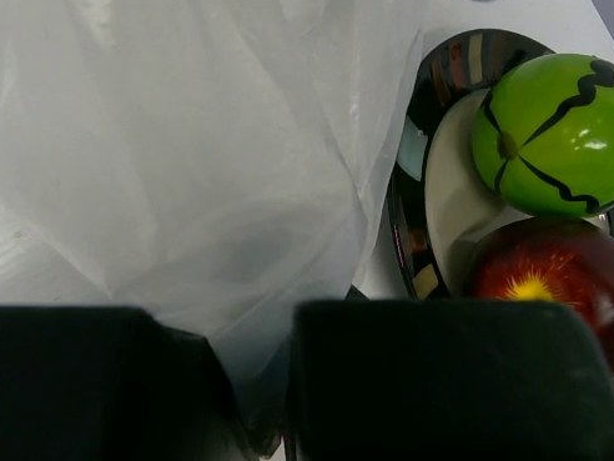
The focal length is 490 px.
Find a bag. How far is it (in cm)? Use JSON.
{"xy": [167, 51], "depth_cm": 22.5}
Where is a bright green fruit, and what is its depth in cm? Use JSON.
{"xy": [567, 129], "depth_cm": 20.7}
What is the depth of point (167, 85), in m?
0.222
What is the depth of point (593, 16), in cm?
38.4
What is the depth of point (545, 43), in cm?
34.0
